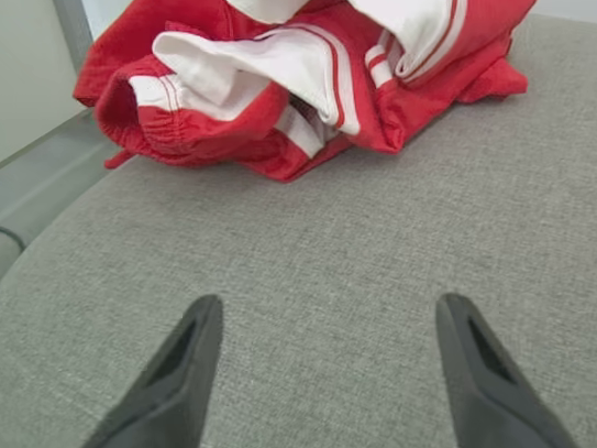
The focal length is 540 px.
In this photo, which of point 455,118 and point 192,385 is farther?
point 455,118

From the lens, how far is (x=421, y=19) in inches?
9.71

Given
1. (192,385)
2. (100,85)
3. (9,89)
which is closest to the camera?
(192,385)

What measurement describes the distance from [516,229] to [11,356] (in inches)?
9.00

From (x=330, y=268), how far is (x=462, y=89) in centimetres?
13.6

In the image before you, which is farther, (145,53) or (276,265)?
(145,53)

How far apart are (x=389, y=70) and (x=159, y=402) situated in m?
0.218

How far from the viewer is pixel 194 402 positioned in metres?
0.084

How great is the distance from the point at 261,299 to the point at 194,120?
8.0 cm

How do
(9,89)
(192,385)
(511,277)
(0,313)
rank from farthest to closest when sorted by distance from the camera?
(9,89), (0,313), (511,277), (192,385)

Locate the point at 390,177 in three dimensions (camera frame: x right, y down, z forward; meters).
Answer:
(0.045, -0.023, 0.267)

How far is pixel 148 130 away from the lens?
230 millimetres

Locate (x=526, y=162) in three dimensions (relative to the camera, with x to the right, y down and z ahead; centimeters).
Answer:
(11.0, -3.0, 26.1)

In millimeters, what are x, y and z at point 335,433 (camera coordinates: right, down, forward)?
(13, 72, 183)

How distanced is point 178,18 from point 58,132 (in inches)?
29.57

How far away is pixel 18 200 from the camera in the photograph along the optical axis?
0.919 metres

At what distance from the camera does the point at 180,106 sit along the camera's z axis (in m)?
0.232

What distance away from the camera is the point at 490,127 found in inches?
11.40

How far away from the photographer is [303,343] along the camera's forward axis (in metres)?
0.206

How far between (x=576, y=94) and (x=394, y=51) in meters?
0.125

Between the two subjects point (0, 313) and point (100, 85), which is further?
point (100, 85)

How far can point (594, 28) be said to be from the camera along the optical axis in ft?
1.290

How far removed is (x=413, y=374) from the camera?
191mm
